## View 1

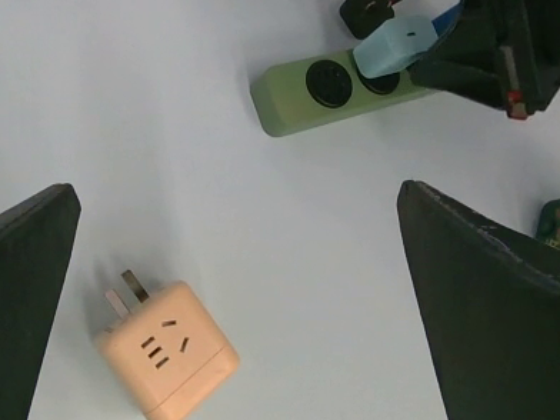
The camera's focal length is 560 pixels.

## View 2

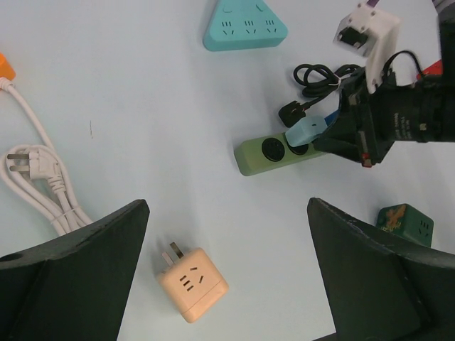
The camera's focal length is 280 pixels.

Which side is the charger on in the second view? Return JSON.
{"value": "right"}
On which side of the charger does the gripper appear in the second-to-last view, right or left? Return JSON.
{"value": "left"}
